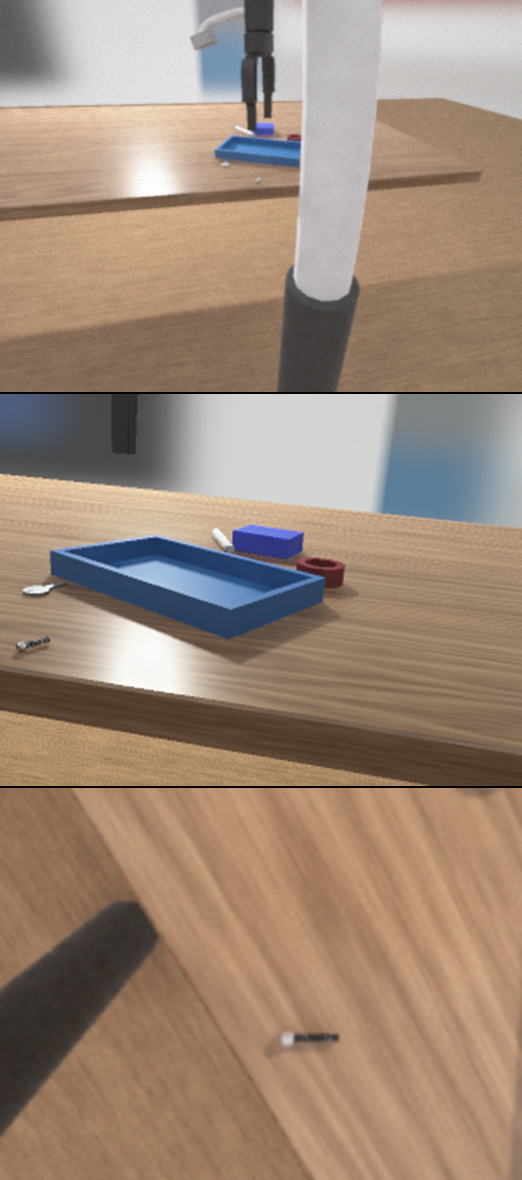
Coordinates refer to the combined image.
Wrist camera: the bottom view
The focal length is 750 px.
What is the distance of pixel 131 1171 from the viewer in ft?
3.987

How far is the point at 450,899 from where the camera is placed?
0.836 feet

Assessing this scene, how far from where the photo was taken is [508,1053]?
27.1 centimetres

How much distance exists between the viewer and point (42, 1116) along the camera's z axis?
1.197 meters

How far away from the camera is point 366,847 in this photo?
252 mm

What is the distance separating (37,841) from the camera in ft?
3.469

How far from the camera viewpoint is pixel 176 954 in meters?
0.271
